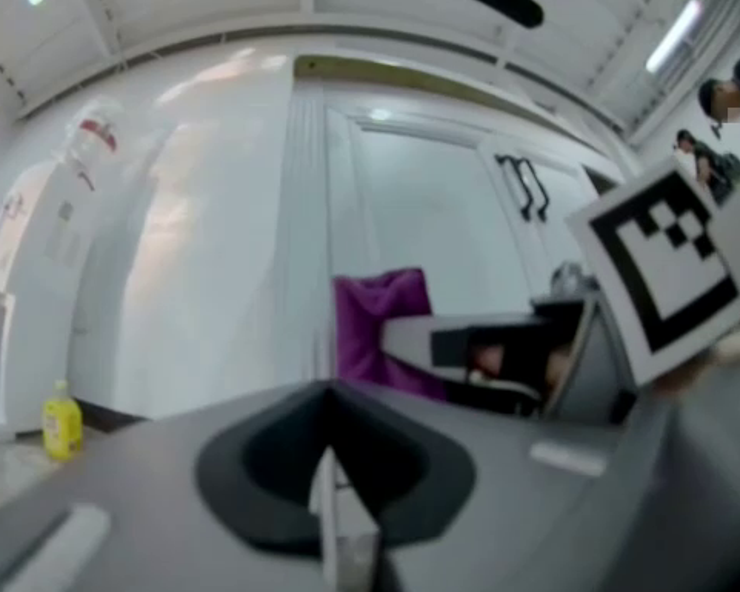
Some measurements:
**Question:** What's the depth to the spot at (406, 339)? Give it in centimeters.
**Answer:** Approximately 13.9 centimeters.

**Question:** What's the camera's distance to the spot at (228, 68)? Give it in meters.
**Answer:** It's about 0.903 meters away.

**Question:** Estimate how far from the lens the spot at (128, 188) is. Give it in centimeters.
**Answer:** 59.7 centimeters.

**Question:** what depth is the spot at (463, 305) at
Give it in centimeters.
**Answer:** Around 23.6 centimeters.

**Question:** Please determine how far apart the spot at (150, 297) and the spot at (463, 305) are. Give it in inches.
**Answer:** roughly 34.0 inches

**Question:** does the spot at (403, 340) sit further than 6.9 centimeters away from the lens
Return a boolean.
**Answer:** True

